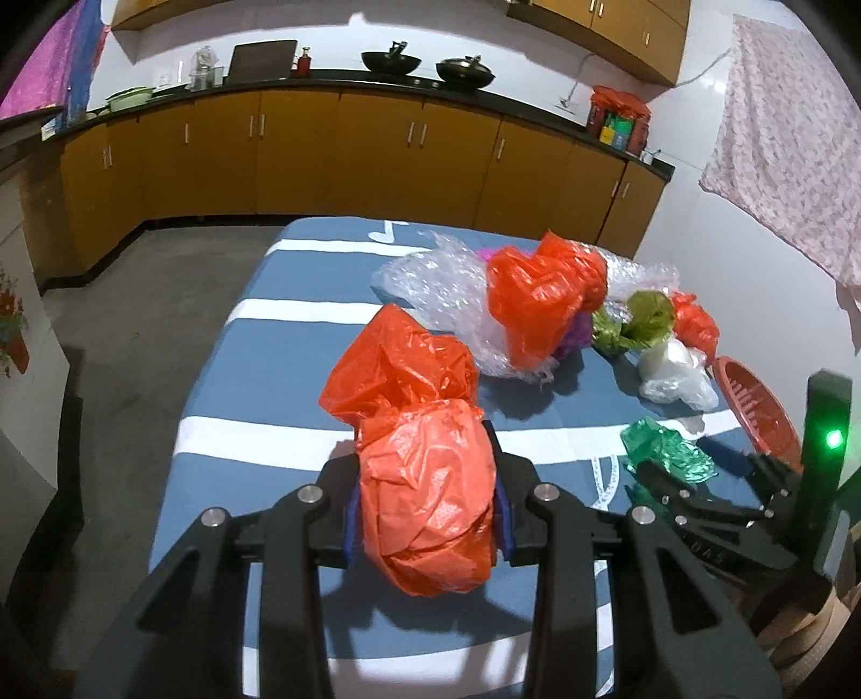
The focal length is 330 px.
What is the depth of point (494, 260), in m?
0.202
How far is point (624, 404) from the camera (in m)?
0.258
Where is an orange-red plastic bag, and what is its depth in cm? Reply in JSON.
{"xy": [404, 384], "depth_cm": 11.4}
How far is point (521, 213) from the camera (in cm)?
160.6
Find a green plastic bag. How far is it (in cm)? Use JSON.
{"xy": [647, 440], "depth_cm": 19.4}
